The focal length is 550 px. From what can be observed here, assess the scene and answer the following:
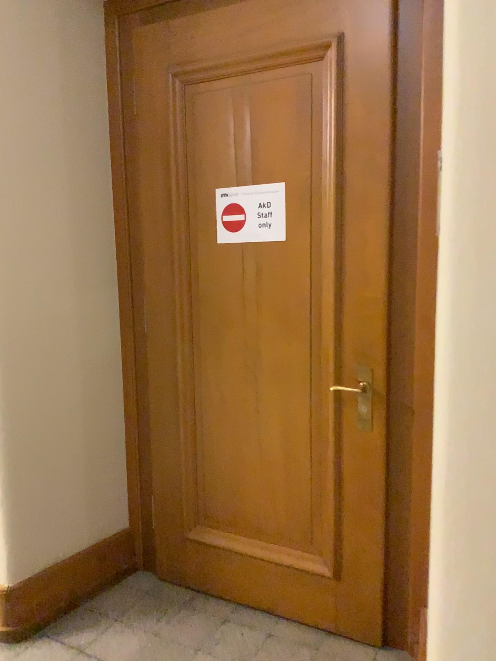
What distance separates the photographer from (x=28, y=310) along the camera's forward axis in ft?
6.93

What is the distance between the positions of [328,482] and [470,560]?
0.80 meters

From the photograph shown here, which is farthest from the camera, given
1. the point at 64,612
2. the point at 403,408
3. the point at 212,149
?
the point at 64,612

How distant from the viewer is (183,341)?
229 centimetres

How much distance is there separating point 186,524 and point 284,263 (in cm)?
124

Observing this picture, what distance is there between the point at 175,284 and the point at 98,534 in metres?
1.19

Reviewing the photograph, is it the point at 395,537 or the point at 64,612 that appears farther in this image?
the point at 64,612

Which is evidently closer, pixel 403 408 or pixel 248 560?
pixel 403 408

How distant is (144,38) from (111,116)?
0.34m

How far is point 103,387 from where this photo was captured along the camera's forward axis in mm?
2439

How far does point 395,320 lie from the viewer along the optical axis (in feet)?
6.25

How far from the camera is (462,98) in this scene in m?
1.20

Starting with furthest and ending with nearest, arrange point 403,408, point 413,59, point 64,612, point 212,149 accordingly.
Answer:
point 64,612 → point 212,149 → point 403,408 → point 413,59

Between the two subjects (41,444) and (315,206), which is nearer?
(315,206)

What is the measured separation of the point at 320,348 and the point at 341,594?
96 cm

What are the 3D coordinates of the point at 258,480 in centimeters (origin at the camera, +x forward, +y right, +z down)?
(223, 5, 64)

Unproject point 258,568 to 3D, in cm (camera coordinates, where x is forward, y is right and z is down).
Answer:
(227, 5, 101)

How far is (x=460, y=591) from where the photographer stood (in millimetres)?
1326

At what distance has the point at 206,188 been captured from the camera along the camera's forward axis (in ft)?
7.11

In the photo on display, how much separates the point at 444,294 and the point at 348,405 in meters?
0.81

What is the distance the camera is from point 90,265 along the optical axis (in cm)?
235

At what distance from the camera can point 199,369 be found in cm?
229

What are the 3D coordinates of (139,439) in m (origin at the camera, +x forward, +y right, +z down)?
(2.54, -0.50, 0.54)
